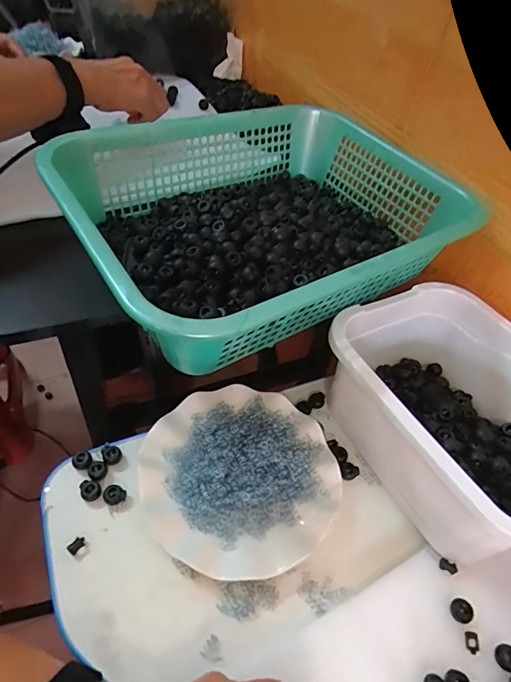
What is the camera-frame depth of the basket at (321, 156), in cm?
44.3
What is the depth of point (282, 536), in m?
0.387
